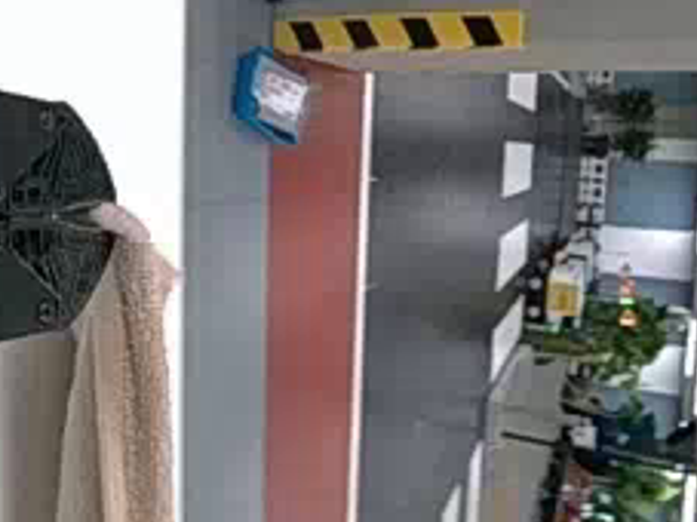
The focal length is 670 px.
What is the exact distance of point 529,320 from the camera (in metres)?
8.760

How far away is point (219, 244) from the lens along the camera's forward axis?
199.2 cm

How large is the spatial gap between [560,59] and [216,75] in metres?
1.148

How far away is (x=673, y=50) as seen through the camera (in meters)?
1.959

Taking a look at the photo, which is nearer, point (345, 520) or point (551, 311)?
point (345, 520)

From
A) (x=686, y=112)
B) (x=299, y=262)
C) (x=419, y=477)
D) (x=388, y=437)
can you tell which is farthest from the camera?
(x=686, y=112)

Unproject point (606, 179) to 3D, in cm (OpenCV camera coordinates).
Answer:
(537.7, -171.3, 1389.3)

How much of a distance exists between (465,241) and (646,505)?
9317 mm

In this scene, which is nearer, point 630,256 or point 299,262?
point 299,262

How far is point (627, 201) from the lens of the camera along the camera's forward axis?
13790mm

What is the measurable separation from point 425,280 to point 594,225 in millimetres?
10903

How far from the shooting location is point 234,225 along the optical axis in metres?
2.068

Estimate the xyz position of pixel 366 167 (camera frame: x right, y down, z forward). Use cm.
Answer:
(8.4, -44.1, 309.7)

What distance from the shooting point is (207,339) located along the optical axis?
1.991 meters

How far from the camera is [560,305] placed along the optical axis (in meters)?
8.457

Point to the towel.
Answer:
(130, 416)

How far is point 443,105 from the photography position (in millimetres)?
4258

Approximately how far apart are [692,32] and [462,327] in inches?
150.05
